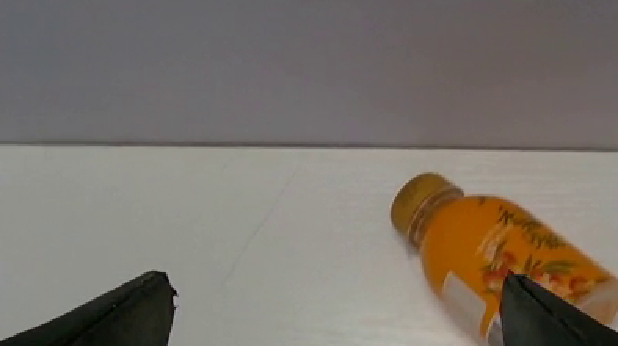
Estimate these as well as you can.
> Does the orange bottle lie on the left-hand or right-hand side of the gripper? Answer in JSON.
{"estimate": "right"}
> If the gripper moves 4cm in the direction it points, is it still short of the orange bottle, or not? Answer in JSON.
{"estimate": true}
